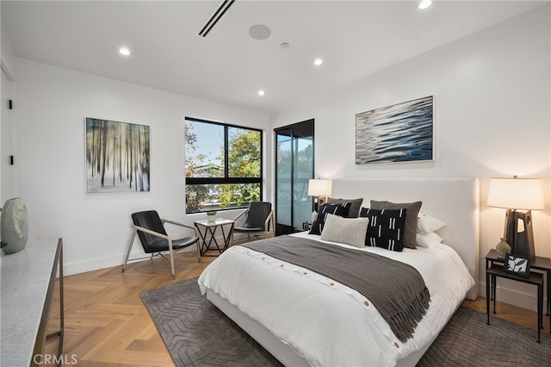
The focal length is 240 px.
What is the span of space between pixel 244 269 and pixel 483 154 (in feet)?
9.23

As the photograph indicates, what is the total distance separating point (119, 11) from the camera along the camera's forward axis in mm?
2180

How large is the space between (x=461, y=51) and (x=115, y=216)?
16.6 feet

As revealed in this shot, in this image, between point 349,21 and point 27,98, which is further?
point 27,98

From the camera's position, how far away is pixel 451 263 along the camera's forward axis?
234cm

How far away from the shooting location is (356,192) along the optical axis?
141 inches

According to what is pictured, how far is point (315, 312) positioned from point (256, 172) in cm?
423

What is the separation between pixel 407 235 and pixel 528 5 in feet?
7.98

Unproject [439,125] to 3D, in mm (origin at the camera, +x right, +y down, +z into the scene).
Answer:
(1999, -708, 2916)

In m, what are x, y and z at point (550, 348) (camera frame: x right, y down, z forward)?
(2.10, 1.26, 1.83)

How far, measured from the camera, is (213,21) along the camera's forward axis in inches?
91.5

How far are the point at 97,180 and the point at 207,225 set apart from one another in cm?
171

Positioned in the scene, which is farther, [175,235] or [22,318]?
[175,235]

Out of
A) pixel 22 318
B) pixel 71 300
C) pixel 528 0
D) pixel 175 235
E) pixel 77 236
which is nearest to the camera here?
pixel 22 318

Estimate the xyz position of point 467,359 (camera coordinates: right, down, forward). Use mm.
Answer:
(1390, 1278, 1736)

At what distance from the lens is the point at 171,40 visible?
8.63 feet

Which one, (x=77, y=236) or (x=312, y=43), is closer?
(x=312, y=43)

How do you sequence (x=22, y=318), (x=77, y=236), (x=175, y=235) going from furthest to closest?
(x=175, y=235)
(x=77, y=236)
(x=22, y=318)

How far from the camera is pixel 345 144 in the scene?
3.97 metres

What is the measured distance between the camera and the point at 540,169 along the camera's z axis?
229 centimetres

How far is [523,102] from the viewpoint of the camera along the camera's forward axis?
238 centimetres

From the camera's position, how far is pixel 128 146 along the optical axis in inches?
147

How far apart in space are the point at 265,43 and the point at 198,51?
818 mm
